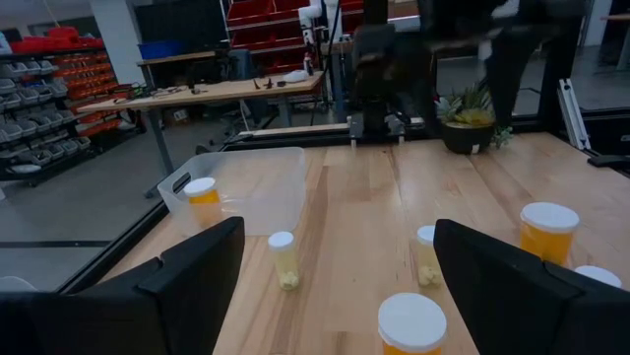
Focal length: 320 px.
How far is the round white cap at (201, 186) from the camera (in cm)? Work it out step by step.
Physical size ≈ 4.4 cm
Edges: (184, 192), (215, 182)
Apparent size = sqrt((215 - 184)^2 + (192 - 182)^2) = 33 px
Depth = focal length * physical size / apparent size = 320 * 4.4 / 33 = 42.7 cm
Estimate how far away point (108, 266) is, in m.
0.42
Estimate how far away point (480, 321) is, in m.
0.08
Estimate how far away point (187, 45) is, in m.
3.60
